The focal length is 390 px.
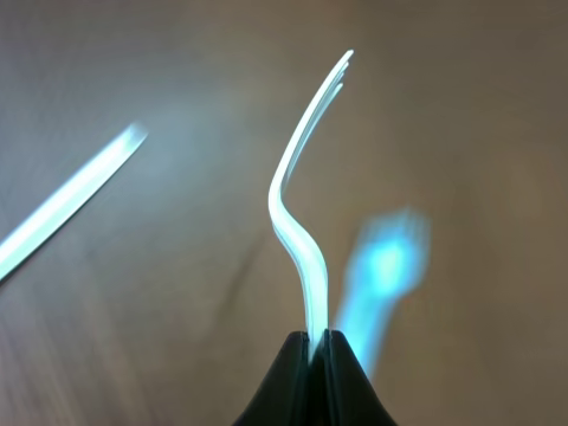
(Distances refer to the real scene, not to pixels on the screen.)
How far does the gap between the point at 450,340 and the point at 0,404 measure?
234 mm

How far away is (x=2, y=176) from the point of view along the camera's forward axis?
18.3cm

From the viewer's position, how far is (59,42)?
200 mm

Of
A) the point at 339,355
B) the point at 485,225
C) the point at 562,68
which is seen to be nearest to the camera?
the point at 339,355

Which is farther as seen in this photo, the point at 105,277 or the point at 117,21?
the point at 117,21

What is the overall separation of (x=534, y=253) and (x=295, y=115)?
20.7cm

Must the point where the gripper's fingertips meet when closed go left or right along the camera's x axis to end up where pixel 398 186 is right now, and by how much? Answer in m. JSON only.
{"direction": "right", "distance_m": 0.067}

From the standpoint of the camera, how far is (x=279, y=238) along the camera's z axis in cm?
21.6

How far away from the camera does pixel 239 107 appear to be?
22.2cm

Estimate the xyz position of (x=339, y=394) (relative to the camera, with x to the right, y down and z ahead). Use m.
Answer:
(0.009, 0.030, 0.062)

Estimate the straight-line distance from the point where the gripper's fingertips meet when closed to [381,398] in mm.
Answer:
151

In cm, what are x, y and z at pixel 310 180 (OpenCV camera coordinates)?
(1.6, -1.9, 22.7)

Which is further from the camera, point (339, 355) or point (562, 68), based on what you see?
point (562, 68)

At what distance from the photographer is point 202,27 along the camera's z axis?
0.733 ft

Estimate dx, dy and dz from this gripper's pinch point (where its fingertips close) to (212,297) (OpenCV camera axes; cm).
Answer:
(-4.4, 0.9, 10.5)

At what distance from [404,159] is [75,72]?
0.193 meters

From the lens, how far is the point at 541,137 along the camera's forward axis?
0.296 m

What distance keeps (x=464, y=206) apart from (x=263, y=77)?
16.1 centimetres

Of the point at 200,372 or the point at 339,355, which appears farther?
the point at 200,372

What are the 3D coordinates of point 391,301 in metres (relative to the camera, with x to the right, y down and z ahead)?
(0.066, 0.054, 0.230)

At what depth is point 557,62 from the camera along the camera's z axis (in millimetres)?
319

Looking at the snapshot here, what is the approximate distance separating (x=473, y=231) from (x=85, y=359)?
241mm

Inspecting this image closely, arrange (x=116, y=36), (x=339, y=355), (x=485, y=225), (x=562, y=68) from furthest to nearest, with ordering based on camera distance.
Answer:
(x=562, y=68), (x=485, y=225), (x=116, y=36), (x=339, y=355)

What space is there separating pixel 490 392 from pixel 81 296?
0.816 feet

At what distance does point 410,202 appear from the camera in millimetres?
246

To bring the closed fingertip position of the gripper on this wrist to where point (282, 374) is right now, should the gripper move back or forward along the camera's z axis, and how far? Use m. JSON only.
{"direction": "back", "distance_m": 0.024}

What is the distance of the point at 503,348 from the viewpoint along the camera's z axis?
0.249 m
